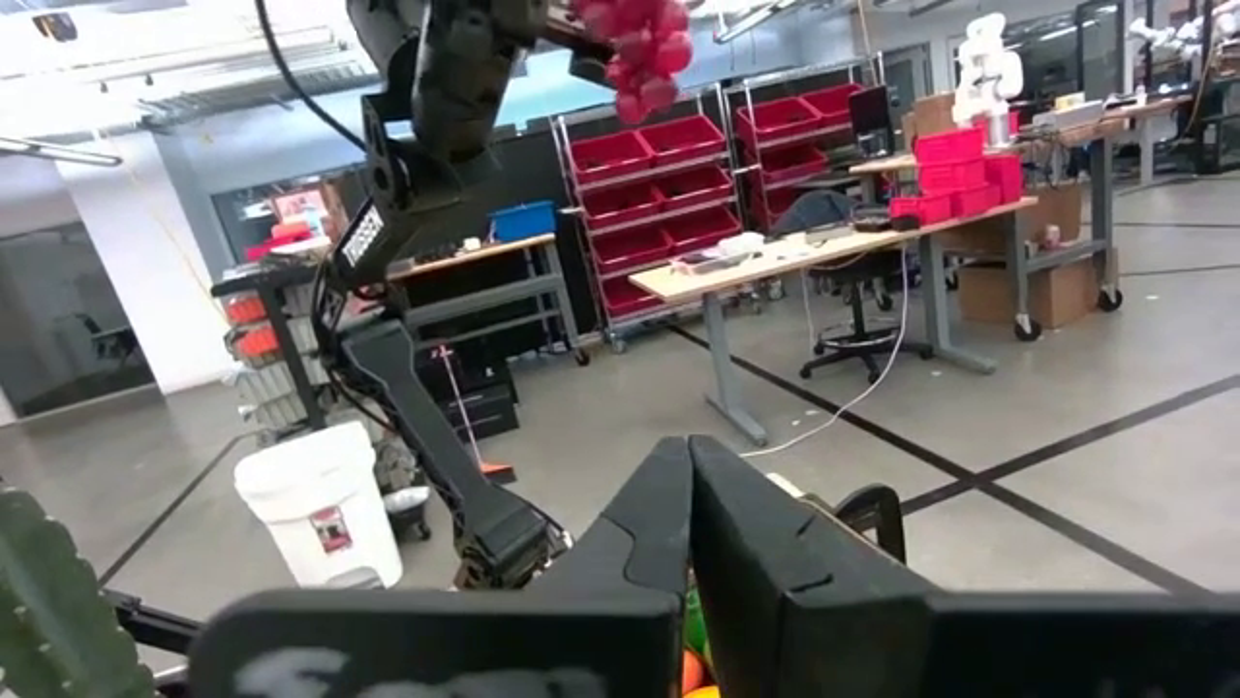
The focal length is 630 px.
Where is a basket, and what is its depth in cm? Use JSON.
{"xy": [686, 138], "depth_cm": 452.5}
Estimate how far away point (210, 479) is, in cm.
373.5
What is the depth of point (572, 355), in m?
4.643
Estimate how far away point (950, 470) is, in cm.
226.1
